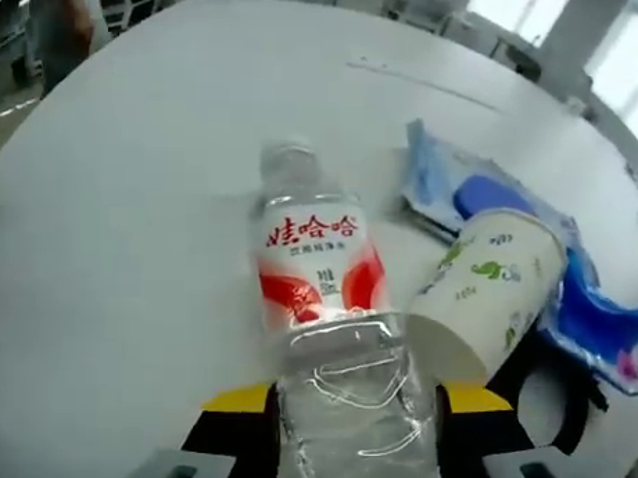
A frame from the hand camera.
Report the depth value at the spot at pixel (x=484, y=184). 231 mm
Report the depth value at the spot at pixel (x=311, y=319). 93 mm
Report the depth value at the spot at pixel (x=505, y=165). 295 mm
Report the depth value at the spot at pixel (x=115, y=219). 158 mm
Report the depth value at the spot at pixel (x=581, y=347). 124 mm
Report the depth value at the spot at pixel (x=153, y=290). 138 mm
